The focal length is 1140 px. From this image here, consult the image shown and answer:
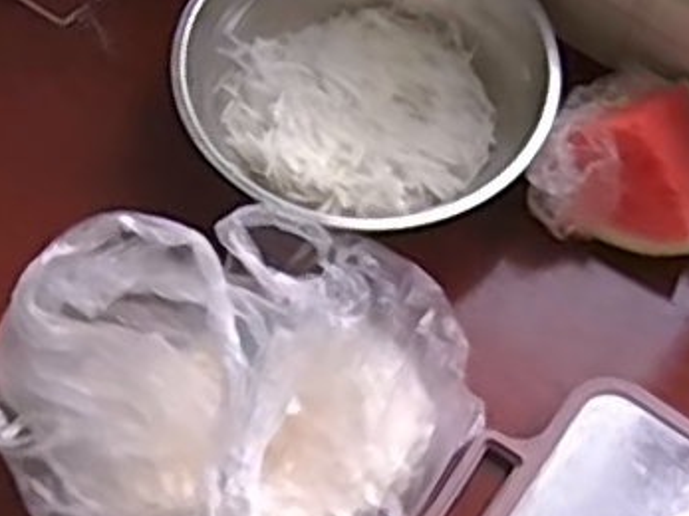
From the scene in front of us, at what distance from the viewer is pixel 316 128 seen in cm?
71.8

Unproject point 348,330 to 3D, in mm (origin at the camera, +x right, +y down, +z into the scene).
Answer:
(2, 38, 609)

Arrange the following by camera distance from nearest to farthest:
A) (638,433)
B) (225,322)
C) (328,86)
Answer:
(225,322)
(638,433)
(328,86)

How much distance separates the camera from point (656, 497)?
2.051 feet

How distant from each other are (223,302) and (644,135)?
26.6 centimetres

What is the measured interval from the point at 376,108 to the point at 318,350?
7.77 inches

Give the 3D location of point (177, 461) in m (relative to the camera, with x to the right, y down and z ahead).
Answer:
(-0.085, 0.103, 0.600)

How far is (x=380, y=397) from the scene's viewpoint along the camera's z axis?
0.606 m

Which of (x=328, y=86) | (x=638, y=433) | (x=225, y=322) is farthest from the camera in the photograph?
(x=328, y=86)

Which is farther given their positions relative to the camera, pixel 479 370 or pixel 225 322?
pixel 479 370

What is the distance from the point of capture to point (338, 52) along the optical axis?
75.3 cm

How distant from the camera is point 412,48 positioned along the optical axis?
754 millimetres

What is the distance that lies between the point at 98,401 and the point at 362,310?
145mm

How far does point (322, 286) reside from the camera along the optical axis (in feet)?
1.967

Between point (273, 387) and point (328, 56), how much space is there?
0.256 meters

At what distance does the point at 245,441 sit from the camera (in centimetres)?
58.0

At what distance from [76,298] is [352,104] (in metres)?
0.238

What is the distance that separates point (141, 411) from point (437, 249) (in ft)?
0.857

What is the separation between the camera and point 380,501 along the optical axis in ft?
1.991

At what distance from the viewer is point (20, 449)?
593 millimetres

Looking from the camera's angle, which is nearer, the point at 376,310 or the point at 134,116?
the point at 376,310

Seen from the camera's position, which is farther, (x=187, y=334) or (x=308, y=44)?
(x=308, y=44)

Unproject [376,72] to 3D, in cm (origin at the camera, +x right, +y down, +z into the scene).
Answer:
(2.1, -12.3, 74.9)
